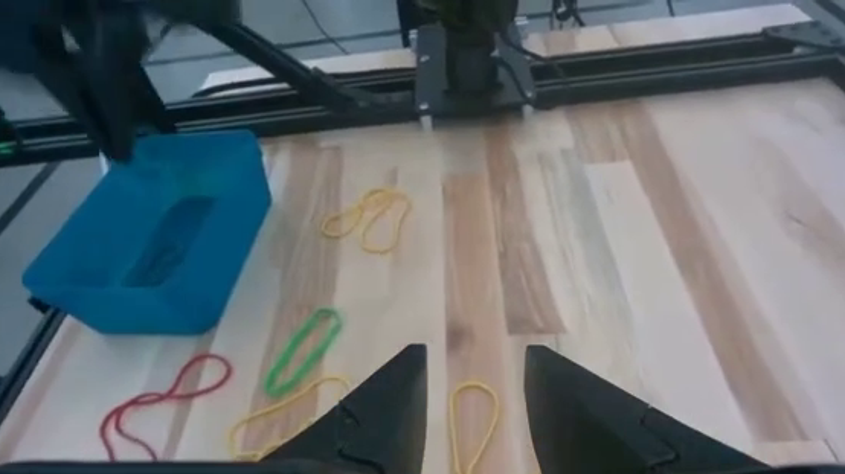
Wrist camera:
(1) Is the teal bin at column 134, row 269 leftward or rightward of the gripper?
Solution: Confirmed: left.
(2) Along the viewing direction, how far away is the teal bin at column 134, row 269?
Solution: Looks like 434mm.
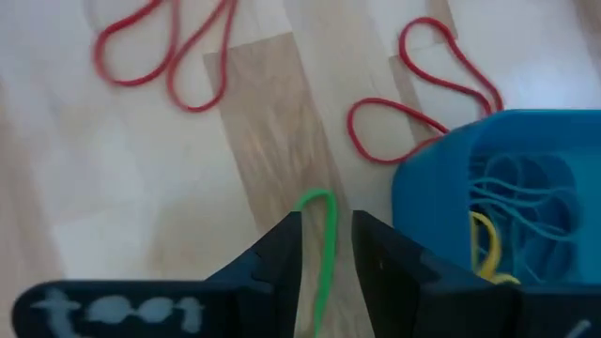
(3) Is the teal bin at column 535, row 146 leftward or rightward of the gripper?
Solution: Confirmed: right.
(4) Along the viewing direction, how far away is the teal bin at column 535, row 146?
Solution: Looks like 148mm.
